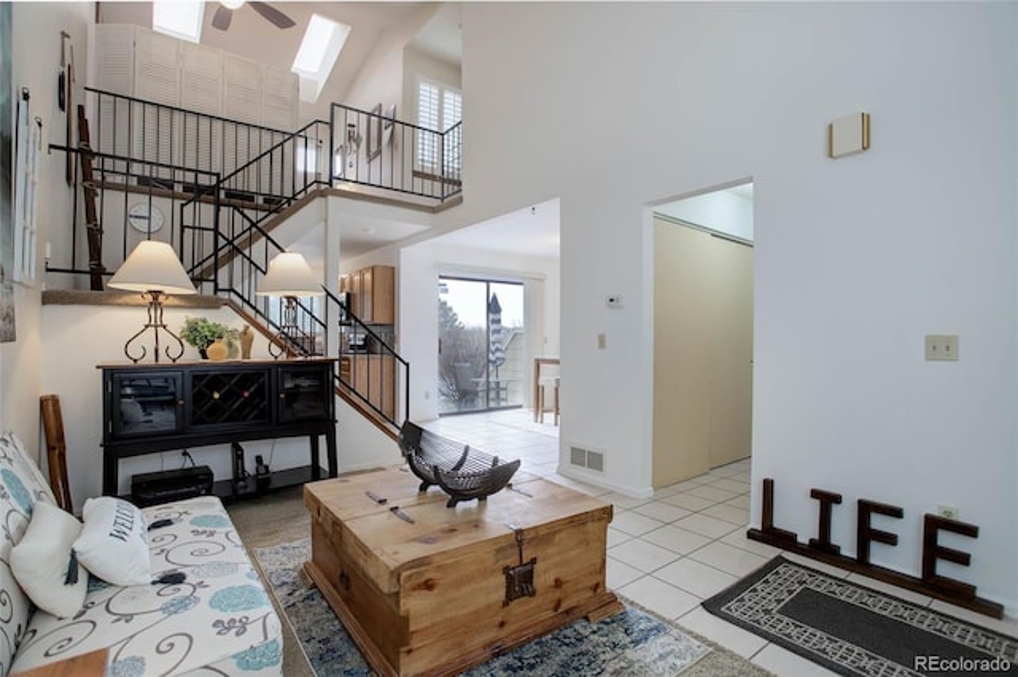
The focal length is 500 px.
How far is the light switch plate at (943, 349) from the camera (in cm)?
242.4
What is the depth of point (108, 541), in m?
1.656
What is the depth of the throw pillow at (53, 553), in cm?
145.6
